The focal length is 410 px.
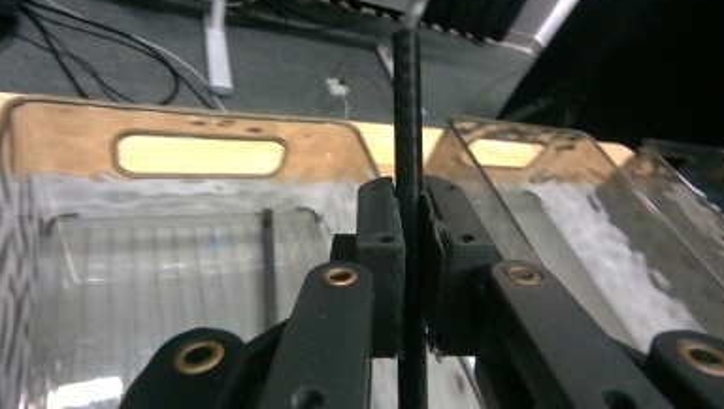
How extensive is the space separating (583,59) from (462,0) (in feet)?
3.500

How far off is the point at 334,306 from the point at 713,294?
1.024 ft

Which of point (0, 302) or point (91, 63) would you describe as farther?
point (91, 63)

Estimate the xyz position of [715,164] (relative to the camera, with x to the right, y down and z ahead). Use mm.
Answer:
(394, -44, 446)

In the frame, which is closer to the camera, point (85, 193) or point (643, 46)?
point (85, 193)

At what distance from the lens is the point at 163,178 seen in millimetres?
224

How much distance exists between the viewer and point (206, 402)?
0.050 metres

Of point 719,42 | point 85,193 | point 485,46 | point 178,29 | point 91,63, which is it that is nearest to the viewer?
point 85,193

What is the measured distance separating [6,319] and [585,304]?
35.0 cm

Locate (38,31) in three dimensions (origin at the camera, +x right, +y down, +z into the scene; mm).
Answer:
(-970, -521, 1226)

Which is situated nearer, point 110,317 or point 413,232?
point 413,232

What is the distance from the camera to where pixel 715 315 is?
0.264m

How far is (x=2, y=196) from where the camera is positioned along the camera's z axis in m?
0.149

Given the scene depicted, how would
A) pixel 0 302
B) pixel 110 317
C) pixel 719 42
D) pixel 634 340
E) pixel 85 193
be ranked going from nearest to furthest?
pixel 0 302
pixel 110 317
pixel 85 193
pixel 634 340
pixel 719 42

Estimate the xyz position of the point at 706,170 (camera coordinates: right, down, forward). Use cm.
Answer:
(38.9, -3.8, 45.3)

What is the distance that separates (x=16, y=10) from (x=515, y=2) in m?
2.223

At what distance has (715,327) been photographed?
264 mm

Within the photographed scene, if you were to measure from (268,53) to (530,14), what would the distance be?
68.49 inches

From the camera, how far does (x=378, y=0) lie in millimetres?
1577

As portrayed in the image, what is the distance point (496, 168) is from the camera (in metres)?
0.350

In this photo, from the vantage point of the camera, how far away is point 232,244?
0.242 meters

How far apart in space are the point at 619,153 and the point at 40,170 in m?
0.643

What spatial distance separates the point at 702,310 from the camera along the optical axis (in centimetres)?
27.1
